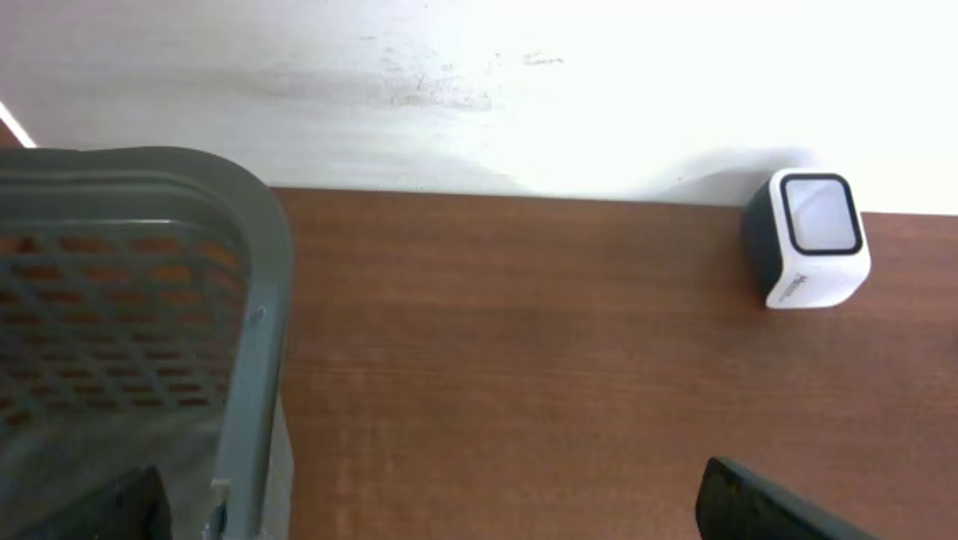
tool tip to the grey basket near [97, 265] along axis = 7.7 inches
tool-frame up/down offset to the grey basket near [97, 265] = down 1.4 inches
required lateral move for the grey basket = left
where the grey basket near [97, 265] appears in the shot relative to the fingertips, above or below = above
